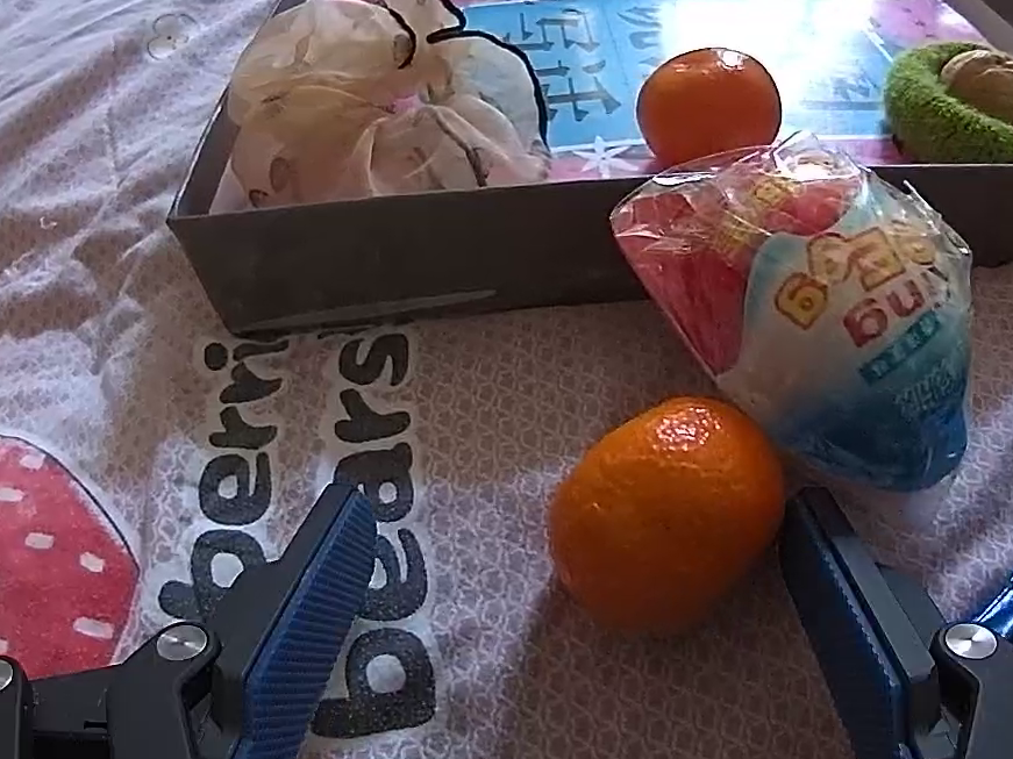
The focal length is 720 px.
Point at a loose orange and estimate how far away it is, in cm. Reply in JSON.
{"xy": [664, 510], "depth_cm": 10.1}
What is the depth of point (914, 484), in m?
0.11
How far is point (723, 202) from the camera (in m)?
0.12
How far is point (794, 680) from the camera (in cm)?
11.2
